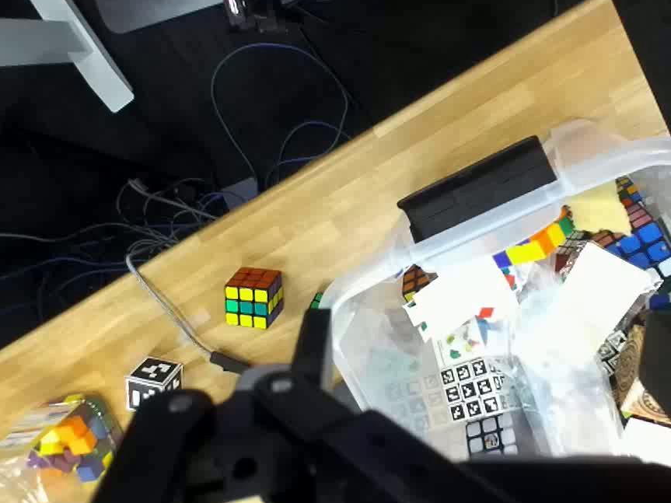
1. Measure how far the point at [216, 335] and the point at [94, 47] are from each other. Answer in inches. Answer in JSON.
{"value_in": 38.6}
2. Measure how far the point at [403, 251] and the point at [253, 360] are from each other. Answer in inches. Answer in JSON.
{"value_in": 18.0}
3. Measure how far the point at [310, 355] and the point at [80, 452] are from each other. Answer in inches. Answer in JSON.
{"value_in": 31.4}
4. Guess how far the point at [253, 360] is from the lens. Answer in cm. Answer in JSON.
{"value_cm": 80.2}
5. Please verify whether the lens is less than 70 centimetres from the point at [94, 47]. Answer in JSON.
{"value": false}
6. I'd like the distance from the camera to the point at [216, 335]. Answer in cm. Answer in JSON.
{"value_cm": 79.8}
